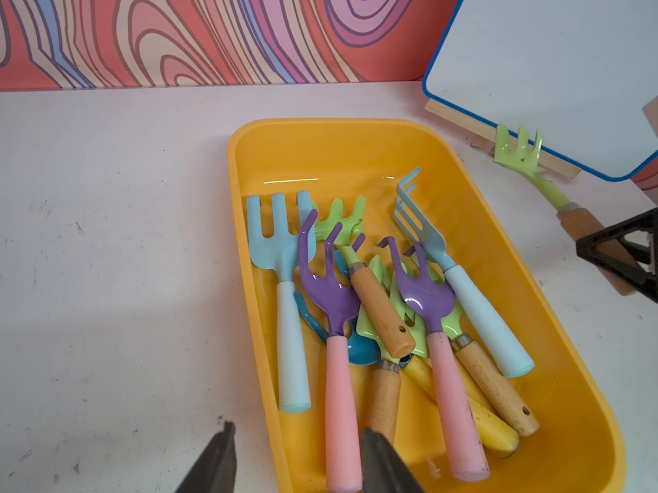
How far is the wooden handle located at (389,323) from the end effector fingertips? 7.1 in
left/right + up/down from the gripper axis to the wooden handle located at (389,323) 3.0 in to the right and 2.4 in down
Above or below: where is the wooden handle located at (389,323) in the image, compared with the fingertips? above
